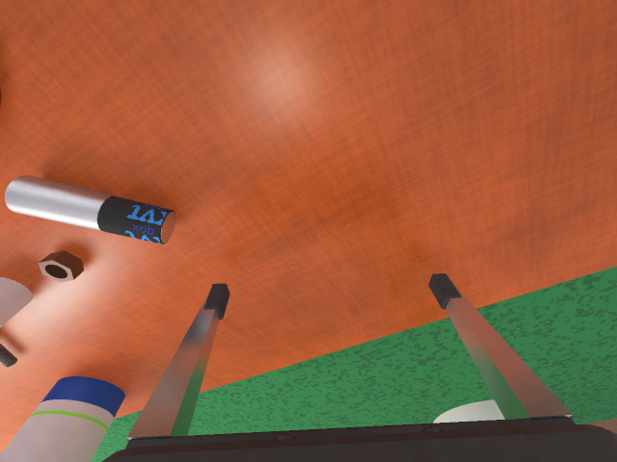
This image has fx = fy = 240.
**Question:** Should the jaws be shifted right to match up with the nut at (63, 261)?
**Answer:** nope

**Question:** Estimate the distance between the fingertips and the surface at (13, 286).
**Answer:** 15.8 centimetres

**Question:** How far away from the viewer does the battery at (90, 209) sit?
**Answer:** 8.7 centimetres

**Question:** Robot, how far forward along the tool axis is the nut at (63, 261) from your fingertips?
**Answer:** 0.6 centimetres

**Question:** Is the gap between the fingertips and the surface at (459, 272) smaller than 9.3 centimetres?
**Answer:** yep

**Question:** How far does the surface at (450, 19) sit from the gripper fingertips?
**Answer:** 10.2 centimetres

